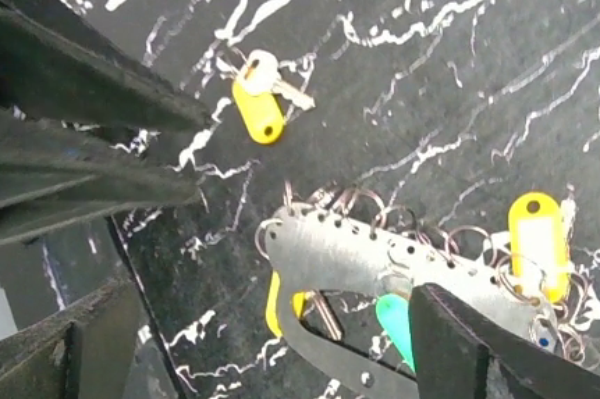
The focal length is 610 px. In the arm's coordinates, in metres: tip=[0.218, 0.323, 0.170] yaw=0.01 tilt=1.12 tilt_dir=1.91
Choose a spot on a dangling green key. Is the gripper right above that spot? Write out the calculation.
Dangling green key: at (393, 303)
Spot straight below the gripper: (464, 301)
Error right in the picture ≈ -0.030 m
Error up in the picture ≈ -0.001 m
Picture right, in the arm's axes = (cos(yaw), sin(yaw)) = (cos(0.01), sin(0.01)) = (1.000, 0.010)
Picture up, in the arm's axes = (-sin(yaw), cos(yaw)) = (-0.010, 1.000)
Move = error right * picture right + error up * picture up = -0.030 * (1.000, 0.010) + (-0.001) * (-0.010, 1.000) = (-0.030, -0.001) m
Target = tip + move = (0.218, 0.323) + (-0.030, -0.001) = (0.188, 0.322) m
Length of the move = sqrt((-0.030)^2 + (-0.001)^2) = 0.030 m
Lined up (within 0.02 m)? 0.030 >= 0.02, so no
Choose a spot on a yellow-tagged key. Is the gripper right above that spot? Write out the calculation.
Yellow-tagged key: at (536, 216)
Spot straight below the gripper: (464, 301)
Error right in the picture ≈ 0.034 m
Error up in the picture ≈ 0.036 m
Picture right, in the arm's axes = (cos(yaw), sin(yaw)) = (cos(0.01), sin(0.01)) = (1.000, 0.010)
Picture up, in the arm's axes = (-sin(yaw), cos(yaw)) = (-0.010, 1.000)
Move = error right * picture right + error up * picture up = 0.034 * (1.000, 0.010) + 0.036 * (-0.010, 1.000) = (0.034, 0.036) m
Target = tip + move = (0.218, 0.323) + (0.034, 0.036) = (0.252, 0.359) m
Length of the move = sqrt(0.034^2 + 0.036^2) = 0.050 m
Lined up (within 0.02 m)? 0.050 >= 0.02, so no
